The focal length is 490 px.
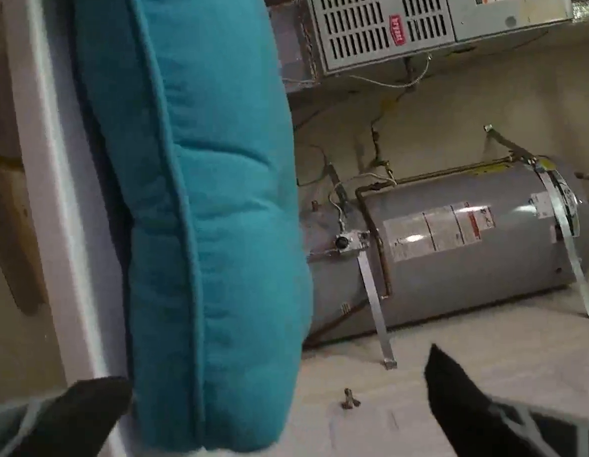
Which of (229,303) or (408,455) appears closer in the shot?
(229,303)

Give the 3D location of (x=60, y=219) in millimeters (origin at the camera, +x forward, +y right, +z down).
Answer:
(227, -113, -6)

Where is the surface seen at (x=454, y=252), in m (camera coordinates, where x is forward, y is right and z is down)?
(2.041, 0.681, 0.095)

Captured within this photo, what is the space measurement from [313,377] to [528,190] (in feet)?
4.005

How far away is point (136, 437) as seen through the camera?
24.3cm

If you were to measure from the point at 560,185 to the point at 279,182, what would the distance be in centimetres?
215.9

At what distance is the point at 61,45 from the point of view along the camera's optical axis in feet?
0.825

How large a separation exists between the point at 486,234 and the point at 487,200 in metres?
0.154

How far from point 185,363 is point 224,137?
113mm

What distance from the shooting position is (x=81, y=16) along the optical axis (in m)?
0.250

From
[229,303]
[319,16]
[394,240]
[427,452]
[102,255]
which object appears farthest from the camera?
[394,240]

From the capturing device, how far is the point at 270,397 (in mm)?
239

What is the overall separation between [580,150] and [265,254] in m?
2.832

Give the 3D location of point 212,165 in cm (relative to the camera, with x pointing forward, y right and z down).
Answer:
(23.7, -4.0, -3.2)

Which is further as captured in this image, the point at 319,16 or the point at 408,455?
the point at 319,16

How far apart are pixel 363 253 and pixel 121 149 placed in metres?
1.783

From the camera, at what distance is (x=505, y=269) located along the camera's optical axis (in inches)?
81.78

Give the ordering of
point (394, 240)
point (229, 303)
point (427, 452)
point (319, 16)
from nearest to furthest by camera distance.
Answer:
point (229, 303)
point (427, 452)
point (319, 16)
point (394, 240)

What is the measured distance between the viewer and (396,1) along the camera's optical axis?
1.800 meters

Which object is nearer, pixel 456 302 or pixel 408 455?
pixel 408 455

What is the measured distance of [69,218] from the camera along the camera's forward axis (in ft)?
0.758

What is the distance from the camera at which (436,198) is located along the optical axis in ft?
6.930

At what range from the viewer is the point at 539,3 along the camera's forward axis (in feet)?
5.917
